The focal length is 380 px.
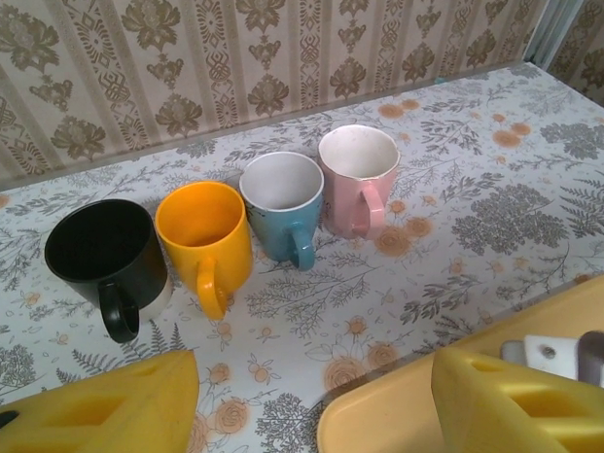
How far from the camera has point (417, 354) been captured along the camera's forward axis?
1.183ft

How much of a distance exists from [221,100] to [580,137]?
555mm

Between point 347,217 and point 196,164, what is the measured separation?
9.69 inches

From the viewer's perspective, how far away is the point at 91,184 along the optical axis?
507 millimetres

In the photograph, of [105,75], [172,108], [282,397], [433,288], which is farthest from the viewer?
[172,108]

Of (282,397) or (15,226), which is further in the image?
(15,226)

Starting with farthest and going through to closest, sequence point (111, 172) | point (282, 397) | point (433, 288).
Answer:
point (111, 172), point (433, 288), point (282, 397)

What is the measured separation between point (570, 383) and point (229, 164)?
1.638ft

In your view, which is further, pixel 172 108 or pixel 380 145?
pixel 172 108

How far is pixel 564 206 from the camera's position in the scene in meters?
0.48

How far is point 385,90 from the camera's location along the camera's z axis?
0.68 metres

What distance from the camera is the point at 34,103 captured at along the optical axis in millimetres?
481

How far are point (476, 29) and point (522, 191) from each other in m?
0.35

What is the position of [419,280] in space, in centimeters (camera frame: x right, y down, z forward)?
(12.9, 5.9, 41.2)

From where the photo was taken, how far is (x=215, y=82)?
1.815 feet

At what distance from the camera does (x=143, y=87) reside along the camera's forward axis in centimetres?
51.9

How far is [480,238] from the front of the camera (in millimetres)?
449

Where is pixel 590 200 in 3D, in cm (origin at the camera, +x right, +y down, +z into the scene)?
(38.1, -3.4, 48.8)

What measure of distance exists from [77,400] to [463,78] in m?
0.82

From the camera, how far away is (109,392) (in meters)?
0.07

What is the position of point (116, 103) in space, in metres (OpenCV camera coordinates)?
(-0.255, -0.169, 0.520)

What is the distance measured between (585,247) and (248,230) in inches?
15.55

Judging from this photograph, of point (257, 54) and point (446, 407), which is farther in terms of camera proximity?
point (257, 54)
